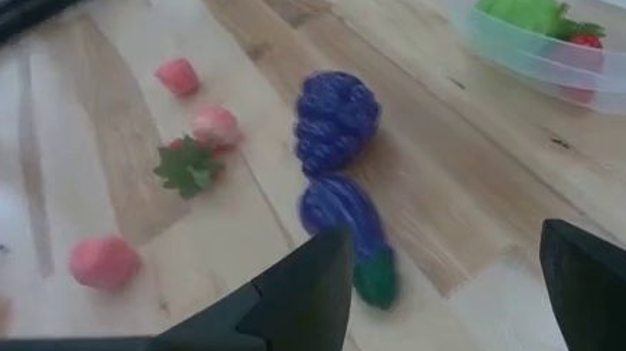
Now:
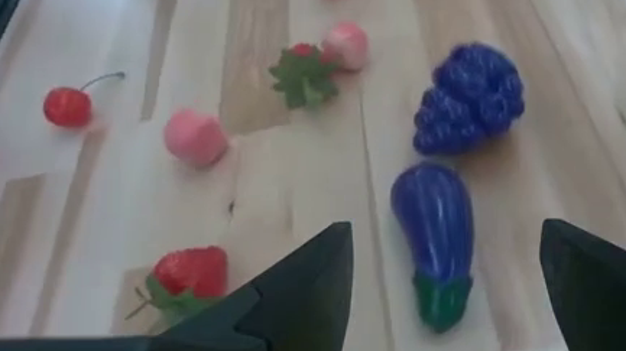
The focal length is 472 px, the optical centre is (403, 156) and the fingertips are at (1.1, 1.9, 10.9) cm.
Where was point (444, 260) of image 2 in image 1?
[362, 247]
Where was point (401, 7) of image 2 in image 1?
[254, 82]
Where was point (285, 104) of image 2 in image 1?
[181, 198]
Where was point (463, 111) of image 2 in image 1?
[329, 127]
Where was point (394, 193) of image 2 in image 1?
[302, 217]
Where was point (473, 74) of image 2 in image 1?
[325, 95]
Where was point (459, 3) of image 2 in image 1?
[301, 60]
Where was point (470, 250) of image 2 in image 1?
[382, 229]
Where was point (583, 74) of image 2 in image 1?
[418, 68]
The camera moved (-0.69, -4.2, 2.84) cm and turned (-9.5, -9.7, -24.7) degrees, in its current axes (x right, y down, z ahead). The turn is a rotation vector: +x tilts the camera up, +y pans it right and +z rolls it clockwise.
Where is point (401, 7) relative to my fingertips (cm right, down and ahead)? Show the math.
Same point in image 1: (254, 82)
Lens distortion: small
Without the rotation = (254, 82) rotated by (9.5, 9.7, 24.7) degrees = (392, -36)
Shift in y = -36 - 7 = -43 px
Pixels from centre = -36 - 156 = -192 px
Depth = (focal length * move down - pixels from centre * move ahead) / shift = (472 * (-4.2) - (-192) * 2.84) / (-43) = (-1982.4 - (-545.28)) / (-43) = -1437.12 / (-43) = 33.4 cm
Right of the camera = (x - centre x) * depth / focal length = (401 - 403) * 33.4 / 472 = -0.1 cm
Down from the camera = (y - centre y) * depth / focal length = (7 - 156) * 33.4 / 472 = -10.5 cm
From the fingertips = (right, down, depth) - fingertips = (-0.1, -10.5, 33.4) - (1.1, 1.9, 10.9) = (-1.2, -12.4, 22.5) cm
If I closed now, would that point be between the fingertips? no
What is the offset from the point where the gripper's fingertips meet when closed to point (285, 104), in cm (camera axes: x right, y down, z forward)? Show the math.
Same point in image 1: (181, 198)
Lens distortion: small
Without the rotation = (181, 198) rotated by (9.5, 9.7, 24.7) degrees = (287, 46)
Shift in y = 46 - 104 = -58 px
Pixels from centre = 46 - 156 = -110 px
Depth = (focal length * move down - pixels from centre * move ahead) / shift = (472 * (-4.2) - (-110) * 2.84) / (-58) = (-1982.4 - (-312.4)) / (-58) = -1670 / (-58) = 28.8 cm
Right of the camera = (x - centre x) * depth / focal length = (285 - 403) * 28.8 / 472 = -7.2 cm
Down from the camera = (y - centre y) * depth / focal length = (104 - 156) * 28.8 / 472 = -3.2 cm
From the fingertips = (right, down, depth) - fingertips = (-7.2, -3.2, 28.8) - (1.1, 1.9, 10.9) = (-8.3, -5.1, 17.9) cm
If I closed now, would that point be between the fingertips? no
